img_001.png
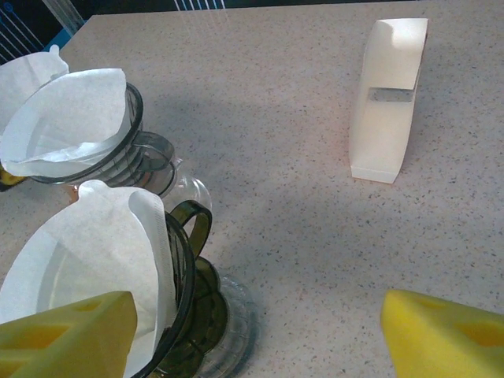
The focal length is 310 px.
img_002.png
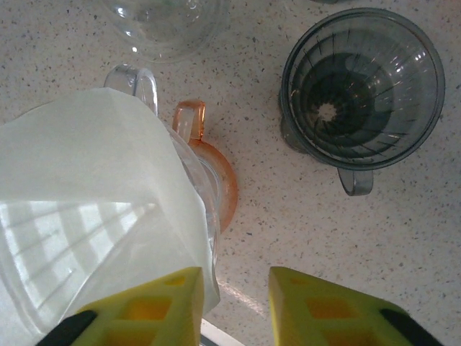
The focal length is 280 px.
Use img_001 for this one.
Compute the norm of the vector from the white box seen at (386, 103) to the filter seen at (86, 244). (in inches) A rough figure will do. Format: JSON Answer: {"estimate_in": 12}
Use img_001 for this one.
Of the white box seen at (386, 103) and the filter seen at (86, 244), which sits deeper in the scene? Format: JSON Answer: {"estimate": "white box"}
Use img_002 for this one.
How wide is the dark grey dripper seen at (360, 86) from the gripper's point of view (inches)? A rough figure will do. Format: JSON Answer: {"estimate_in": 4}
